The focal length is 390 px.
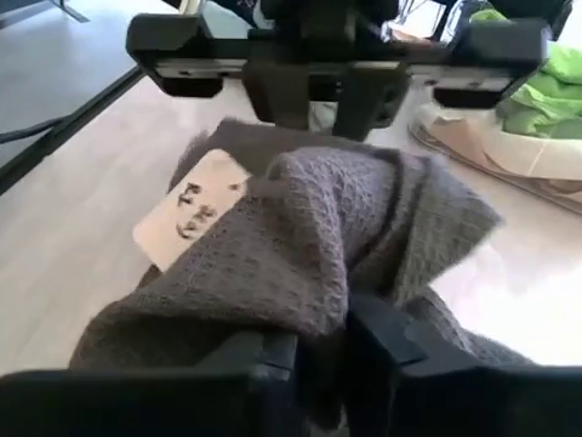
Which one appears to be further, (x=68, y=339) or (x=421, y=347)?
(x=68, y=339)

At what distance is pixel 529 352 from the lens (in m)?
0.255

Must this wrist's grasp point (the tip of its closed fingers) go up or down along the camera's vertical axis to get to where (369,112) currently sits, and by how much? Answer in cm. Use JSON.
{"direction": "up", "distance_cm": 6.7}

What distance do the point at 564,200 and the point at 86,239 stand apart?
1.349 ft

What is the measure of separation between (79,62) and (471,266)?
6.819 feet

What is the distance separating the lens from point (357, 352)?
3.08 inches

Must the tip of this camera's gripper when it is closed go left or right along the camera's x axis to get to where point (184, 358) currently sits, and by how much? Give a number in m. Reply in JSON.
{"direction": "left", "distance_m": 0.034}

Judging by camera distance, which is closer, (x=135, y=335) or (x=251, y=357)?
(x=251, y=357)

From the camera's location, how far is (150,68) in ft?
0.618

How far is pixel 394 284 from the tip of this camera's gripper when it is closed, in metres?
0.021

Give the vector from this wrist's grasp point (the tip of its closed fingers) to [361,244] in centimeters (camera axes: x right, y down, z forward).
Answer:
(1.1, -1.2, 0.1)

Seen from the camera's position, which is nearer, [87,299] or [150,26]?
[150,26]

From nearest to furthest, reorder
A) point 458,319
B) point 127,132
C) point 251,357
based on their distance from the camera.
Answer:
point 251,357
point 458,319
point 127,132

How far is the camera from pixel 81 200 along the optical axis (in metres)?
0.255

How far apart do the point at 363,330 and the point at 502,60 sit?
0.142 metres

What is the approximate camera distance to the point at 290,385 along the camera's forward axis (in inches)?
2.21

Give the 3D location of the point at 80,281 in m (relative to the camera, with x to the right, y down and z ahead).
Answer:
(-0.118, 0.035, 0.217)

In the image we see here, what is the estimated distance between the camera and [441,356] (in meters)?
0.062

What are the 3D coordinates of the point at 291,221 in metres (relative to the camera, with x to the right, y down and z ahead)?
(0.000, 0.001, 0.098)

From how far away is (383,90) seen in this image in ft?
0.558

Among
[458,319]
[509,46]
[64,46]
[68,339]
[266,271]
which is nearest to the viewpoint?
[266,271]

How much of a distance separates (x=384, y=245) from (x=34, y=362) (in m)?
0.177

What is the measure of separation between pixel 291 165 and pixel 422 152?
1.026ft

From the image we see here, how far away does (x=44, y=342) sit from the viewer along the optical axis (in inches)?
7.51

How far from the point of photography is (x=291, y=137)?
0.154 m

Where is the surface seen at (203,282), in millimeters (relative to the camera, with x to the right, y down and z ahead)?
(-20, 15, 91)

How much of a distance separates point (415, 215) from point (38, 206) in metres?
0.234
